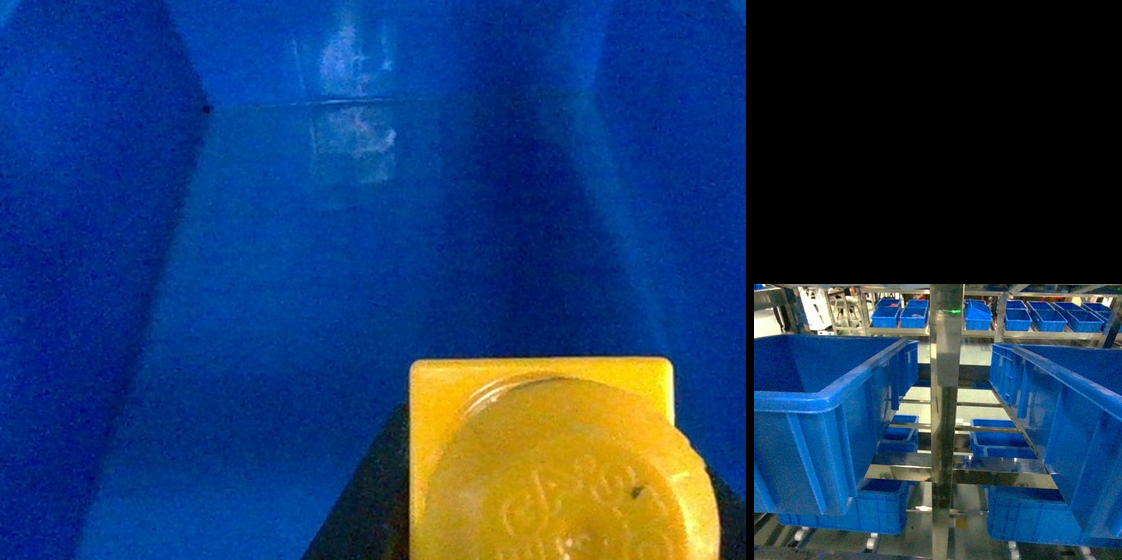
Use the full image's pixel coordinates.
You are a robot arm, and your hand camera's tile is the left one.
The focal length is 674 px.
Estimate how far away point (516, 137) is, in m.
0.484
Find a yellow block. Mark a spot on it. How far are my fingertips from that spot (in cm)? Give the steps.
Where the fingertips would meet: at (519, 434), depth ≈ 10.0 cm
Yellow block: at (563, 519), depth ≈ 6.3 cm
Ahead = object depth - fingertip depth = 6.3 - 10.0 = -3.7 cm
Right of the fingertips ≈ 0.1 cm
Down from the fingertips ≈ 0.0 cm
Distance = √(ahead² + right² + down²) = √((-3.7)² + 0.1² + 0.0²) = 3.7 cm
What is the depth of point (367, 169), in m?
0.468
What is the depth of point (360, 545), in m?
0.068
